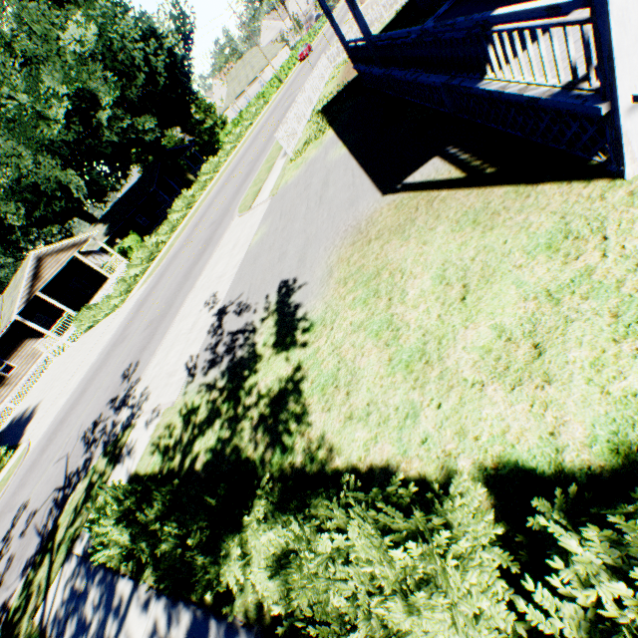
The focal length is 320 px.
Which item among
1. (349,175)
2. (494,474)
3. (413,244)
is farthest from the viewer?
(349,175)

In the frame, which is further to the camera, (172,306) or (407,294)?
(172,306)

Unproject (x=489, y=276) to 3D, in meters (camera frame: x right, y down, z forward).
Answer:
(2.38, -0.59, 4.44)

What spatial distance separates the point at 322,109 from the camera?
18.8 metres

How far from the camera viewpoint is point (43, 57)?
30.8 m

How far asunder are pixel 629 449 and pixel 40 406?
28.3 m

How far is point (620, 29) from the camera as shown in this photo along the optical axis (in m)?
3.04

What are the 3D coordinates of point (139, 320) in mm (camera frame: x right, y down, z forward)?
(-9660, 80, 17125)

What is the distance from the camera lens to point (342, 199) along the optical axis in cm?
927

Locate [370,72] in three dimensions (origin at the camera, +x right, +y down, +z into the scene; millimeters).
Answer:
(1978, -9505, 12289)

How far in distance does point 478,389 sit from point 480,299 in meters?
1.31

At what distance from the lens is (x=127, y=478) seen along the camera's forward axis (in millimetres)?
7449

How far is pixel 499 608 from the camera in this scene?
2406 millimetres

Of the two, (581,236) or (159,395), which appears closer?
(581,236)

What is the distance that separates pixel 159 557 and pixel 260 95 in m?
59.0

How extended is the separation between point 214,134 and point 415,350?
2509 inches

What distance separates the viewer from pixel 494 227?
4906mm

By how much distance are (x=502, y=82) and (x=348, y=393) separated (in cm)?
564

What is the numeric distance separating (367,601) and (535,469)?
6.06 feet

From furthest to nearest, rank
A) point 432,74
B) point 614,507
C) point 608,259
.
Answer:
1. point 432,74
2. point 608,259
3. point 614,507

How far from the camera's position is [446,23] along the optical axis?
572cm

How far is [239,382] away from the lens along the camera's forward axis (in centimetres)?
699

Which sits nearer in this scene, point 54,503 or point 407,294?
point 407,294
